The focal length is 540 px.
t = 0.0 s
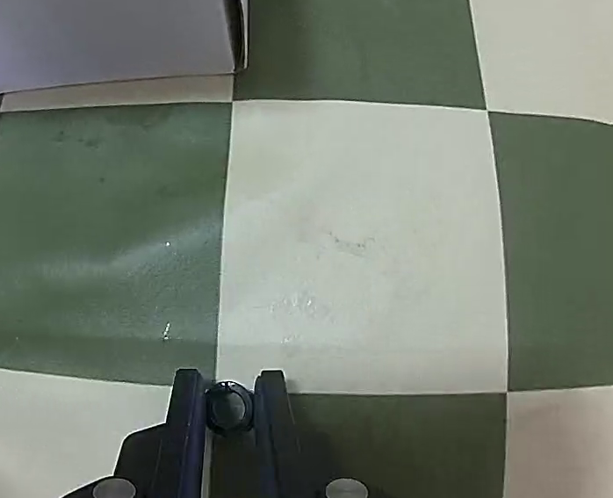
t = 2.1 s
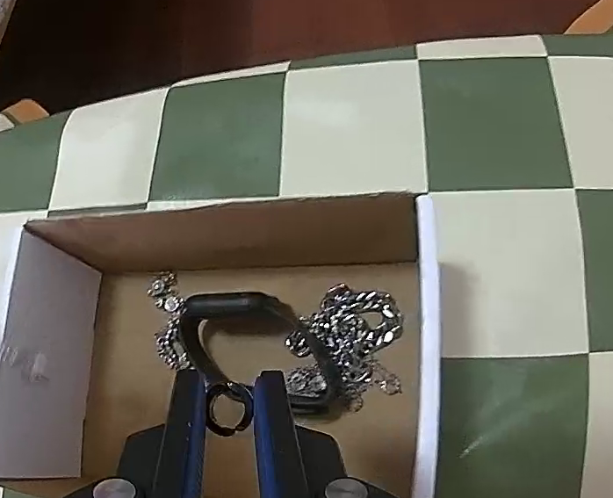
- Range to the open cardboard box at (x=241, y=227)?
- 222 millimeters
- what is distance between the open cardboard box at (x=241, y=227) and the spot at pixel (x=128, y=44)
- 887 millimeters
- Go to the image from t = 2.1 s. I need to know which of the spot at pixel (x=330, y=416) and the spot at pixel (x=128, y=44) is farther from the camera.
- the spot at pixel (x=128, y=44)
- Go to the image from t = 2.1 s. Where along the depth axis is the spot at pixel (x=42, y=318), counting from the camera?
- 233 millimeters
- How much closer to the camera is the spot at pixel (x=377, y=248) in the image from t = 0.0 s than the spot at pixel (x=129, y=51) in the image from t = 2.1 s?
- 808 millimeters
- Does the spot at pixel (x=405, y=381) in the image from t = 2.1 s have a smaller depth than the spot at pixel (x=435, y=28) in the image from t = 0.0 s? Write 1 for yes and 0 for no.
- 0
